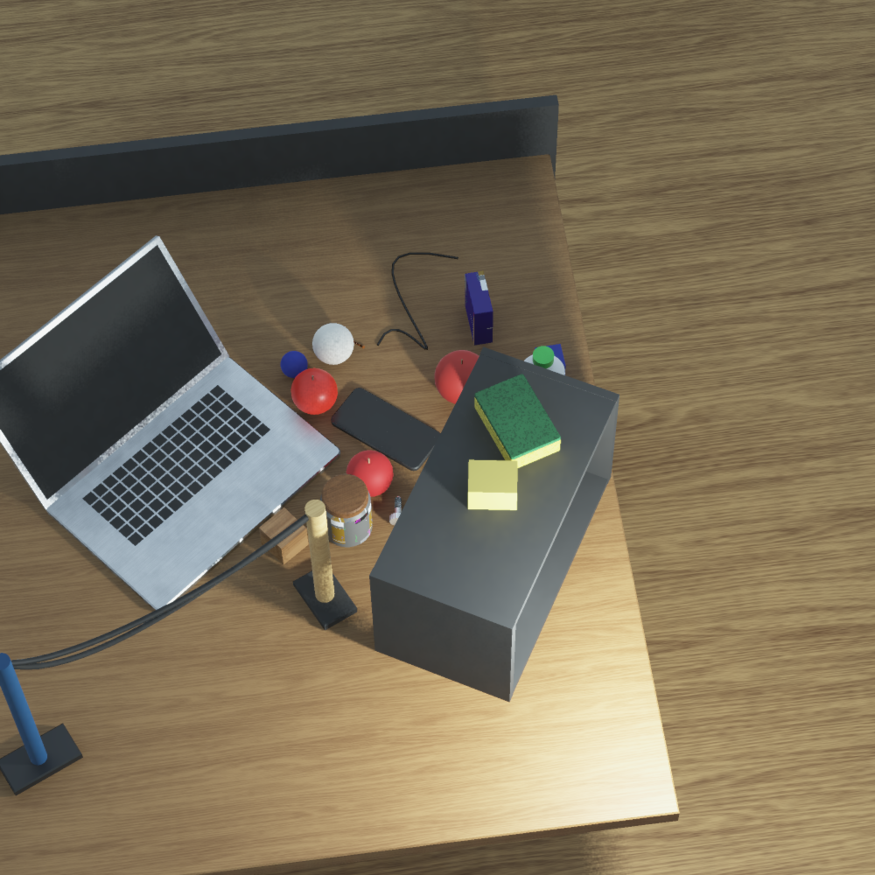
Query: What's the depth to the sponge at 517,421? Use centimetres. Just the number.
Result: 305
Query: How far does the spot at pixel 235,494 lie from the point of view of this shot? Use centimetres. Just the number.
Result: 327
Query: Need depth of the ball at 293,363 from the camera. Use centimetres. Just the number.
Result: 336
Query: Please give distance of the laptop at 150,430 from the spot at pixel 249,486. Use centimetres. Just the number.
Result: 17
